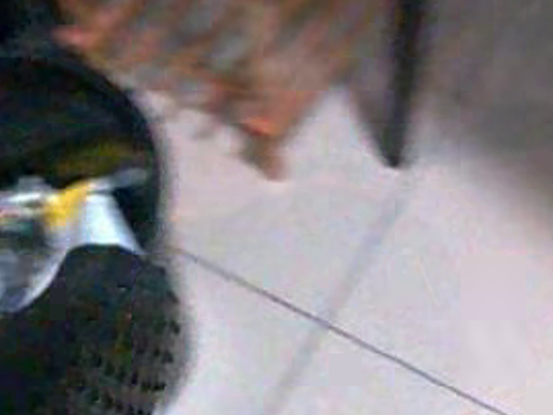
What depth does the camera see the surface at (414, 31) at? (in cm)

67.4 centimeters

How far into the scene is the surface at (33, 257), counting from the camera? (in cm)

64.8 centimeters

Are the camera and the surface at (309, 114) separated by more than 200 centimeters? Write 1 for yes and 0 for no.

0

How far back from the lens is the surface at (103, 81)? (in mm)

589 millimeters

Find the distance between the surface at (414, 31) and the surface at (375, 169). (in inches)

7.4 inches

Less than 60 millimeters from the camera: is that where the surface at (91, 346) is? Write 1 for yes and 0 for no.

0

